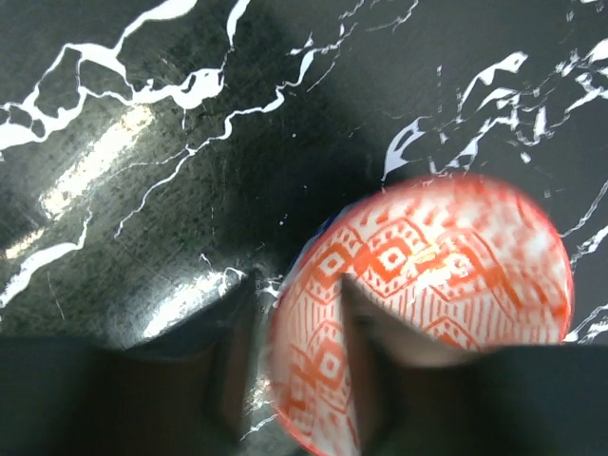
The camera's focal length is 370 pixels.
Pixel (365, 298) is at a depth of 11.0 cm.
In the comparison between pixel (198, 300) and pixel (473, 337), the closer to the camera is pixel (473, 337).
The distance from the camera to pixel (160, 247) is 15.9 cm.
